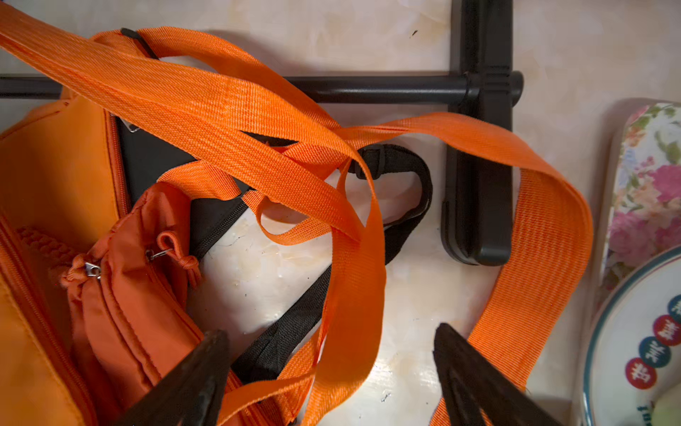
Operator: Quick check: how far is the spot at pixel [93, 284] from the spot at pixel [213, 208] in mm? Reply in plain English.
Robot: Around 93 millimetres.
Operator: Where along the depth axis is the spot at pixel [263, 225], counting from the camera in mm? Reply in plain English.
Robot: Looks like 210 millimetres.
Operator: What's the z-distance of the spot at pixel [213, 208] from the camera in mm? Reply in plain English.
Robot: Depth: 215 millimetres.
Operator: Tell me the distance from the viewpoint to the spot at pixel [118, 138]. (Unit: mm) Reply in plain English.
Robot: 209 millimetres from the camera.
Operator: Tell me the distance from the viewpoint to the spot at pixel [419, 83]. (Unit: mm) Reply in plain English.
Robot: 176 millimetres.
Operator: distance from the spot at pixel [419, 83] to the spot at pixel [449, 192] in mm? Reply in plain English.
Robot: About 80 millimetres.
Operator: Estimate the distance from the camera to the spot at pixel [554, 387]. (Unit: mm) Reply in plain English.
Robot: 172 millimetres or so.
Operator: i need the depth for the spot at pixel [449, 192]
(Unit: mm) Reply in plain English.
Robot: Around 184 millimetres.
